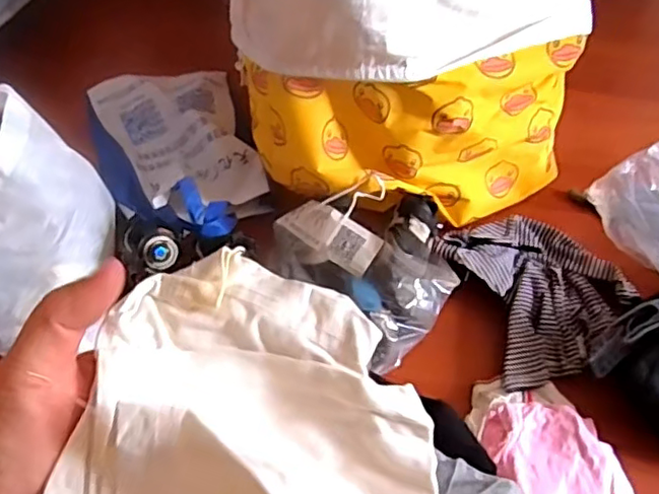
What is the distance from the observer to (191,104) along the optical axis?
1.085 meters

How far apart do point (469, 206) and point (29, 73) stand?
33.10 inches

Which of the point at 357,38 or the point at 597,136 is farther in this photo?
the point at 597,136

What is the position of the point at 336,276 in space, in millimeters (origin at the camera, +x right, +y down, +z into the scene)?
(10, 40, 862)

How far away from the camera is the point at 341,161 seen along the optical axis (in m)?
0.914

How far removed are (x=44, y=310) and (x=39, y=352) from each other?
1.5cm

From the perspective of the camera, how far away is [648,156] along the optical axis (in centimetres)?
100.7

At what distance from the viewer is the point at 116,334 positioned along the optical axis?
0.242 m

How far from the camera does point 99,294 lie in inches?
8.81

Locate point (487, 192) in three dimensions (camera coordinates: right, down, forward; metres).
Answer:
(0.257, -0.090, 1.023)

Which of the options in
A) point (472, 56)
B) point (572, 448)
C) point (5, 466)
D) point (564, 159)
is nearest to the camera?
point (5, 466)

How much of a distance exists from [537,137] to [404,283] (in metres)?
0.363

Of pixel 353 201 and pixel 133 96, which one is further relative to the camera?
pixel 133 96

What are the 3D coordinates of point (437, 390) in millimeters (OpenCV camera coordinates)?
(147, 195, 866)

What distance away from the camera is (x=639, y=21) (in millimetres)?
1454

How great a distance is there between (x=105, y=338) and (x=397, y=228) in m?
0.691

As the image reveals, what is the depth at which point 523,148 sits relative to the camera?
3.283ft

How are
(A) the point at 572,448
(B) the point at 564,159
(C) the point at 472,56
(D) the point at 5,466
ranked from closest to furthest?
1. (D) the point at 5,466
2. (A) the point at 572,448
3. (C) the point at 472,56
4. (B) the point at 564,159

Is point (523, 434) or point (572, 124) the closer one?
point (523, 434)

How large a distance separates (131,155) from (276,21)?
16.03 inches

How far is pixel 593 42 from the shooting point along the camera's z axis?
4.661 ft

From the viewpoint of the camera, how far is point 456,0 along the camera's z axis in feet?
2.620

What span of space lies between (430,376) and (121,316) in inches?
26.80
